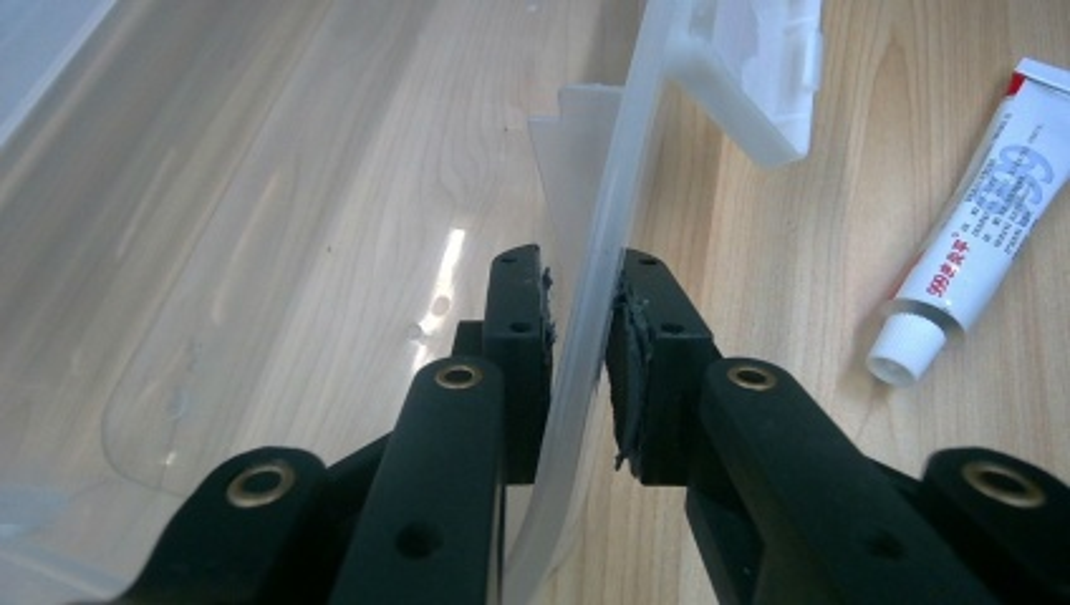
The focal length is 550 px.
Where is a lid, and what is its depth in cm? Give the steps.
Position in the image: (912, 339)
Edges: (888, 382), (923, 318)
Span in the image = sqrt((923 - 888)**2 + (382 - 318)**2) = 73 px
Actual span ~ 2.1 cm
Distance = focal length * actual span / span in the image = 550 * 2.1 / 73 = 15.8 cm
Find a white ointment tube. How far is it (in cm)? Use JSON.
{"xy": [1020, 165], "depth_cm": 16.6}
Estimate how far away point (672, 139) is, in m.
0.209
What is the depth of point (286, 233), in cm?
21.9
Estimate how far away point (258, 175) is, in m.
0.234
